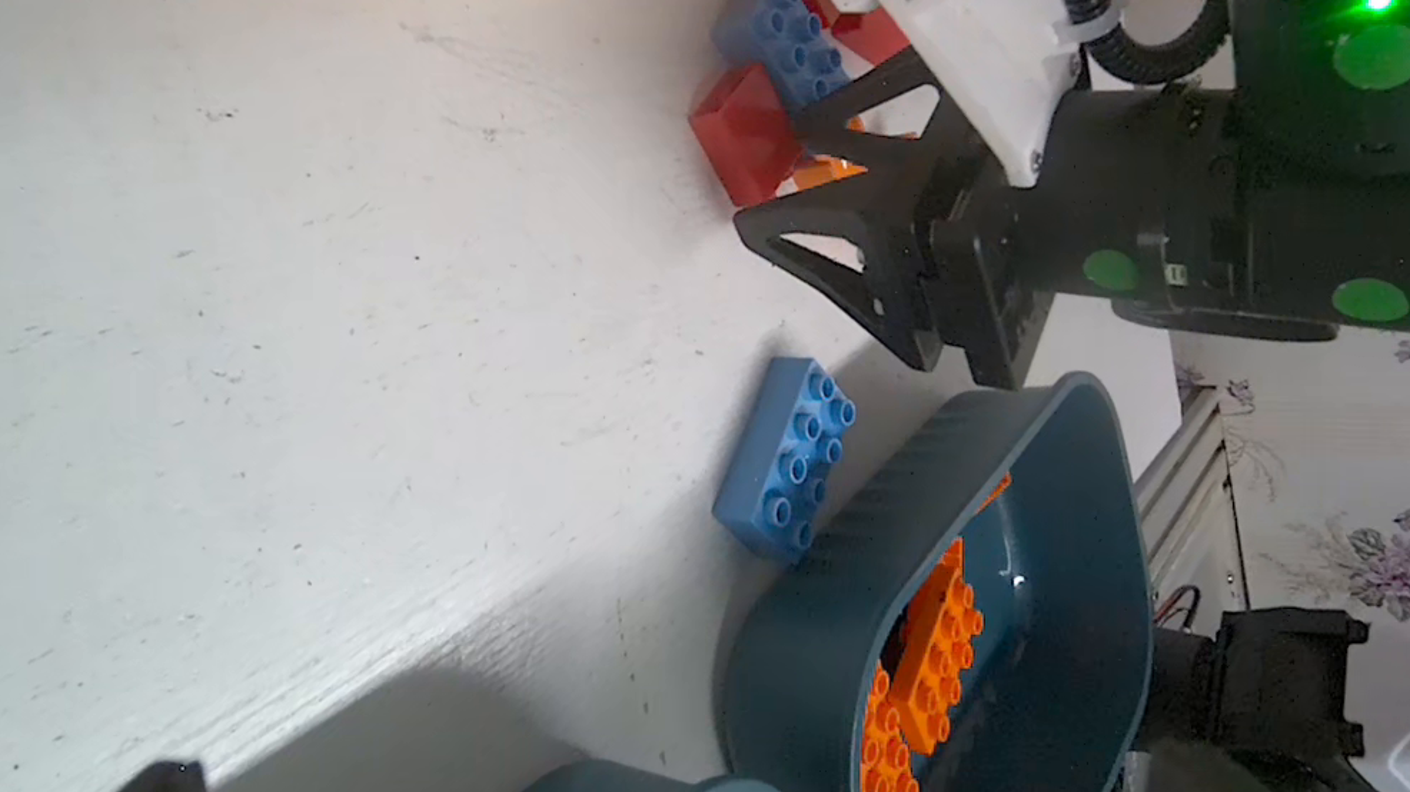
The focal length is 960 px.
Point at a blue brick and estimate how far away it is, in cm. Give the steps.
Pixel: (775, 473)
Edges: (752, 547), (822, 369)
Size in the image = √((822 - 752)² + (547 - 369)²) = 191 px
True size ≈ 6.5 cm
Depth = focal length · true size / size in the image = 960 · 6.5 / 191 = 32.7 cm
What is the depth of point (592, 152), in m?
0.312
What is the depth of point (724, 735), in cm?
34.2
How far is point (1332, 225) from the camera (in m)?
0.224
